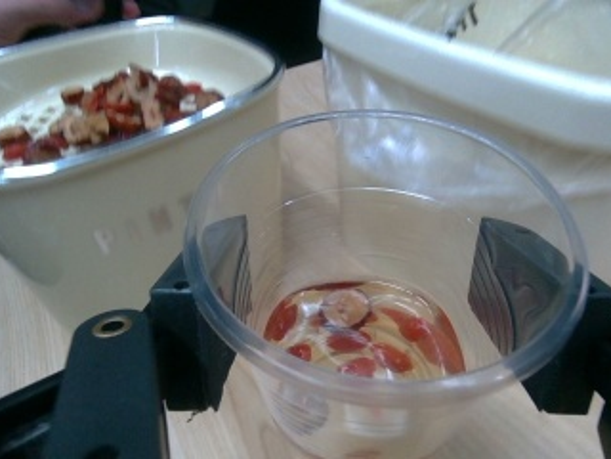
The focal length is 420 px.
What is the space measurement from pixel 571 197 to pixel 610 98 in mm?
35

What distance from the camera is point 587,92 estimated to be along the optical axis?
111mm

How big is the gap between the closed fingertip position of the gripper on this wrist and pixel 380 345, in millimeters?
26

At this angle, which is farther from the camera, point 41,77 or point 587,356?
point 41,77

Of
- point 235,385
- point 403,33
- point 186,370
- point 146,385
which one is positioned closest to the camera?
point 146,385

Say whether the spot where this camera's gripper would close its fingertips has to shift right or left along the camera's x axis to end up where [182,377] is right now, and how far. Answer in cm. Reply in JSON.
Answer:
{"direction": "left", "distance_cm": 3.6}

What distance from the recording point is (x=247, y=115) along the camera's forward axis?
0.173 meters

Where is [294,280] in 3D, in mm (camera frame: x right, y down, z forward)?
(-3, 17, 143)

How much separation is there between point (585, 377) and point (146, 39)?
0.255 m

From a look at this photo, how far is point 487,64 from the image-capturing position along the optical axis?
0.425 ft

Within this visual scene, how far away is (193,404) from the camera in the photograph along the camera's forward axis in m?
0.079

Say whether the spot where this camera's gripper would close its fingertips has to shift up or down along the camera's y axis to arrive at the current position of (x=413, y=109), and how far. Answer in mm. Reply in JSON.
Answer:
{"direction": "up", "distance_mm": 55}

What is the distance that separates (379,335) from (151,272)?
10.5 cm

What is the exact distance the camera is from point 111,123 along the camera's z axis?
18.0 centimetres

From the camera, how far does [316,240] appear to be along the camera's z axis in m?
0.140

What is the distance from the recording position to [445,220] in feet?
0.374

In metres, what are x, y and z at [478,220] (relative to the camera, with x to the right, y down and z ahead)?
(0.043, -0.002, 0.102)

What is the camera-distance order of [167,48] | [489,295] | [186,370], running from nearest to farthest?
[186,370] → [489,295] → [167,48]

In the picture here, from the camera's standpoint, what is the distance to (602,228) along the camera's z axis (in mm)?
144

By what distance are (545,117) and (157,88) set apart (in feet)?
0.541

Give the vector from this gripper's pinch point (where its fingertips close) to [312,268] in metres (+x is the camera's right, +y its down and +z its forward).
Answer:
(-0.010, 0.005, 0.033)

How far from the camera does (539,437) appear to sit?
0.597 ft

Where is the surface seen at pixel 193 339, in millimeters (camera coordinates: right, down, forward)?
(-20, 19, 74)

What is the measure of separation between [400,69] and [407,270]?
7.6 centimetres

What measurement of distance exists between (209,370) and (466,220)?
0.072 metres

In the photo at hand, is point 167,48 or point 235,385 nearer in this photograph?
point 235,385

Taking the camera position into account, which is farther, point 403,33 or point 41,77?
point 41,77
